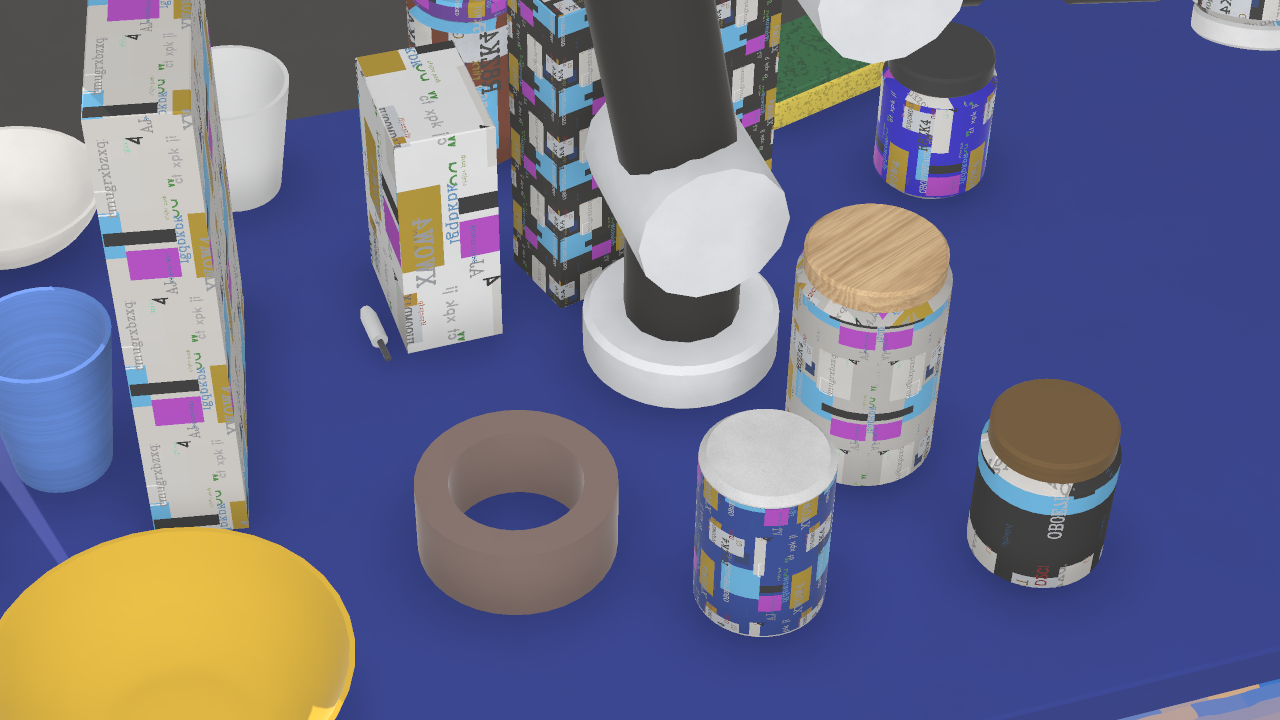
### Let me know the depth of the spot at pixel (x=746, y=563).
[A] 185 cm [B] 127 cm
B

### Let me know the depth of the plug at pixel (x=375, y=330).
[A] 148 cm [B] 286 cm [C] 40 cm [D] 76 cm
A

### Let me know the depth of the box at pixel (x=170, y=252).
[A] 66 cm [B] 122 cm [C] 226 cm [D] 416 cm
B

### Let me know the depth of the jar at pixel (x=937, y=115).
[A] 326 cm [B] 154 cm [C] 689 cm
B

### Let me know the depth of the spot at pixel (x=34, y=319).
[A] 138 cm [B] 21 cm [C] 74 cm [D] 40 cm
A

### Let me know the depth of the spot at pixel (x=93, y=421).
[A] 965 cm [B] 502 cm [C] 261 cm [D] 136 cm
D

